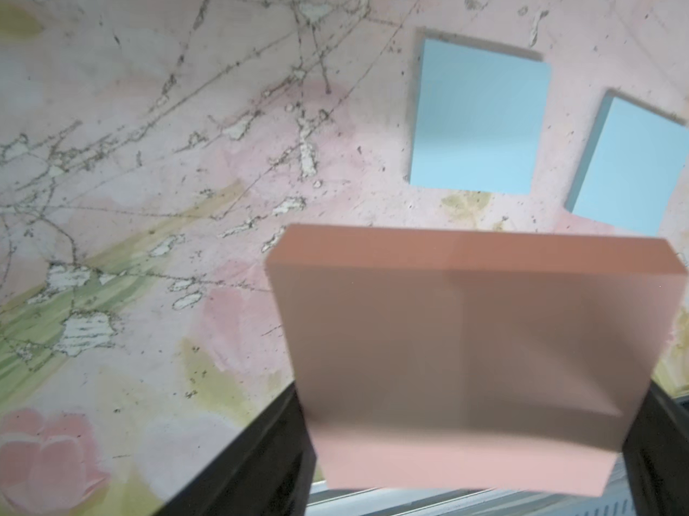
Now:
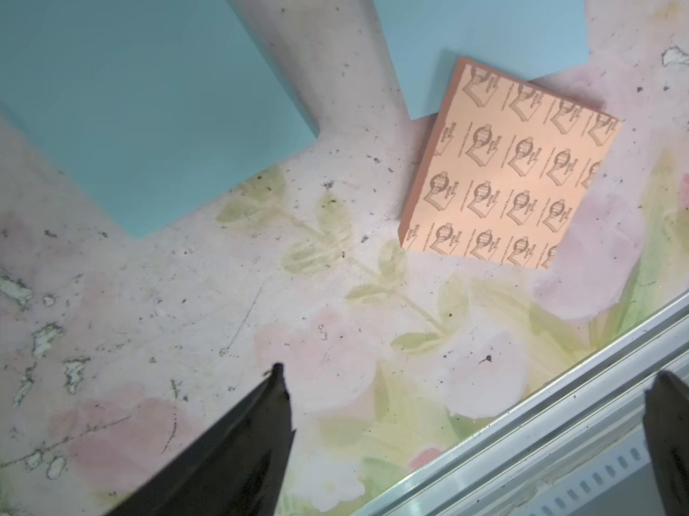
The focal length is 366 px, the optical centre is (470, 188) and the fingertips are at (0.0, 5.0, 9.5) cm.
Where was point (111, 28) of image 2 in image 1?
[491, 92]
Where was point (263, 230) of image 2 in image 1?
[457, 221]
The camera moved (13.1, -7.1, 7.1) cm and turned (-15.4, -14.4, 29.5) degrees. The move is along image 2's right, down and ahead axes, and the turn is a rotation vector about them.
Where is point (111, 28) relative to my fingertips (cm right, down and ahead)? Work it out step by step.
Same point in image 1: (491, 92)
Lens distortion: small
With the camera's turn undone = (491, 92) rotated by (15.4, 14.4, -29.5) degrees = (504, -48)
Shift in x = 504 - 111 = 393 px
Pixels from centre = 504 - 470 = 34 px
Depth = (focal length * move right - pixels from centre * move ahead) / shift = (366 * 13.1 - 34 * 7.1) / 393 = (4794.6 - 241.4) / 393 = 4553.2 / 393 = 11.6 cm
Right of the camera ≈ -11.4 cm
Down from the camera ≈ -4.8 cm
From the fingertips = (right, down, depth) - fingertips = (-11.4, -4.8, 11.6) - (0.0, 5.0, 9.5) = (-11.4, -9.8, 2.1) cm
Is that point where the fingertips would close? no
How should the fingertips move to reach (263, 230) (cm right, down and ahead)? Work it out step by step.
Same point in image 1: (457, 221)
Lens distortion: small
With the camera's turn undone = (457, 221) rotated by (15.4, 14.4, -29.5) degrees = (540, 103)
Shift in x = 540 - 263 = 277 px
Pixels from centre = 540 - 470 = 70 px
Depth = (focal length * move right - pixels from centre * move ahead) / shift = (366 * 13.1 - 70 * 7.1) / 277 = (4794.6 - 497) / 277 = 4297.6 / 277 = 15.5 cm
Right of the camera = (x - centre x) * depth / focal length = (263 - 470) * 15.5 / 366 = -8.8 cm
Down from the camera = (y - centre y) * depth / focal length = (230 - 188) * 15.5 / 366 = 1.8 cm
From the fingertips = (right, down, depth) - fingertips = (-8.8, 1.8, 15.5) - (0.0, 5.0, 9.5) = (-8.8, -3.2, 6.0) cm
Is that point where the fingertips would close? no
